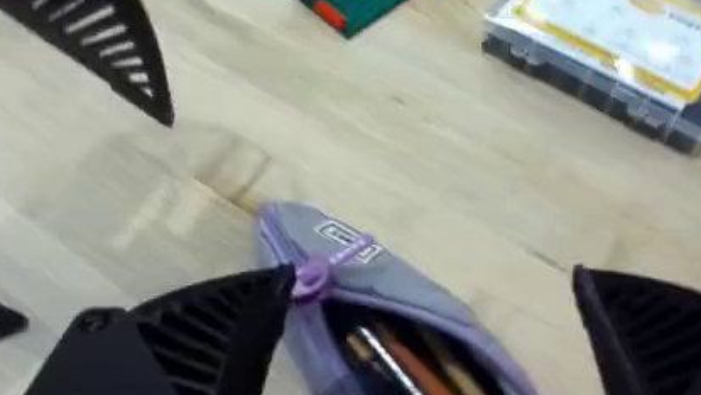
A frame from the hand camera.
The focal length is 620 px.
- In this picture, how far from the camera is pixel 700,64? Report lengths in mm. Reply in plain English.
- 444 millimeters or so.
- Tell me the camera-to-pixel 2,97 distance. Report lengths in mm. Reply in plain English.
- Close to 533 millimeters.
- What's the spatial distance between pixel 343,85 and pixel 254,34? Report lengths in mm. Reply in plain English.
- It's about 96 millimeters.
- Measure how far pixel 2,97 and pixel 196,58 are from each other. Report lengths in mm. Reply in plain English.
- Best guess: 153 millimeters.
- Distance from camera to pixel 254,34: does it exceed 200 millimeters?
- Yes.
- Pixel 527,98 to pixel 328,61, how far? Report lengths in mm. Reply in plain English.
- 167 millimeters
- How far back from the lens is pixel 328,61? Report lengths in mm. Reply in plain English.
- 525 millimeters or so.
